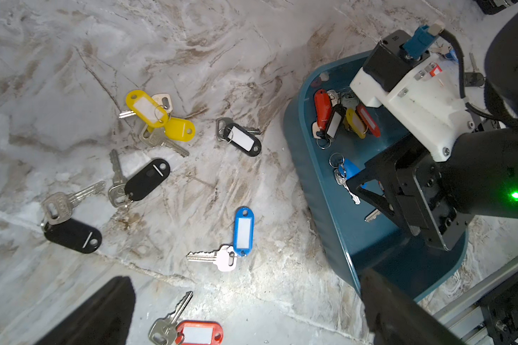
Operator: If the items were listed from top to bottom as they appear in the image, would the red tag near (200,335) come before the blue tag near (243,235)?
[A] no
[B] yes
Robot: A
Operator: If I flick the silver key near (59,204) sideways toward whichever left-or-right border of the image is farthest, does it go left or right?
[A] left
[B] right
Robot: B
Operator: A speaker who always confuses left and right asks for 'the left one' of the blue tag near (243,235) and the silver key near (59,204) in this picture. Which do they actually want, the silver key near (59,204) or the blue tag near (243,235)?
[A] the blue tag
[B] the silver key
Robot: A
